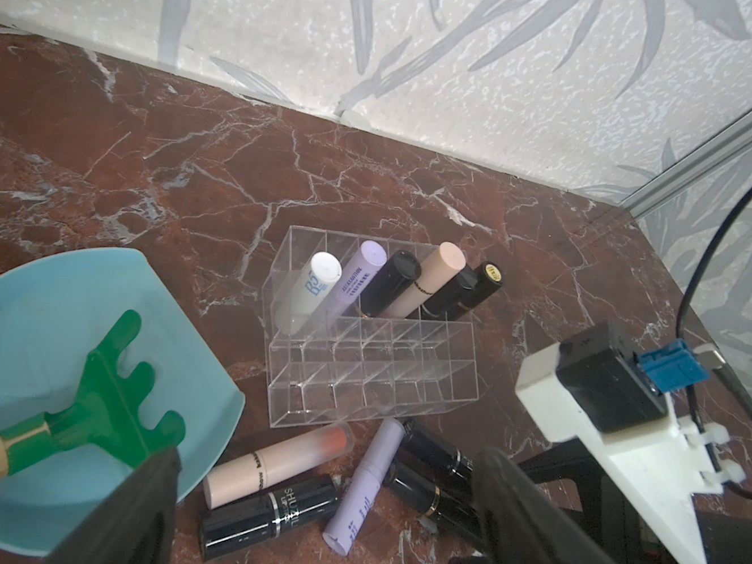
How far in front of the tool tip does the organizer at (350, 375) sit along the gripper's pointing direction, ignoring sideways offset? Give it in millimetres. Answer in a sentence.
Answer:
Depth-wise, along the approach, the organizer lies in front of the fingers by 146 millimetres.
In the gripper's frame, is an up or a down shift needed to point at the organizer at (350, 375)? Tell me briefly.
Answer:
Shift down.
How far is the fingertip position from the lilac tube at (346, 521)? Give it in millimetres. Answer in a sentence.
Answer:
The lilac tube at (346, 521) is located 152 millimetres from the end effector's fingertips.
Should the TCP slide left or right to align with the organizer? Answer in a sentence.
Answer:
Aligning the TCP with the organizer requires a shift to the right.
